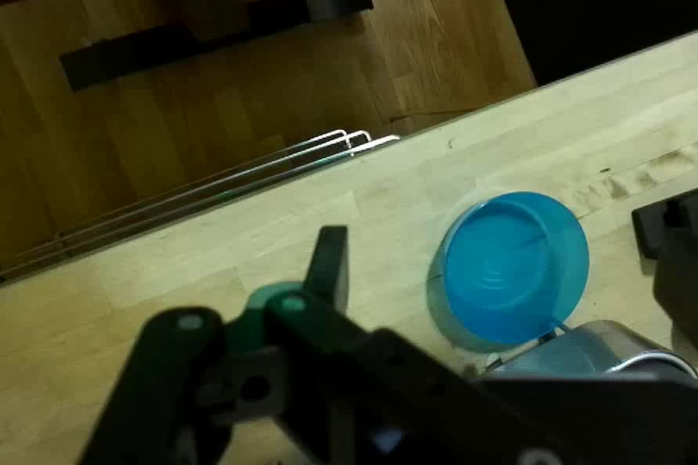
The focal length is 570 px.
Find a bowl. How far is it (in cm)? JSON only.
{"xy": [513, 270], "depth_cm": 48.0}
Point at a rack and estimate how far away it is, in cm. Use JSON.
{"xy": [576, 351], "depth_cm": 40.8}
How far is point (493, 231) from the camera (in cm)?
47.3
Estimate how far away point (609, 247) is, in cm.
49.5
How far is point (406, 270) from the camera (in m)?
0.47
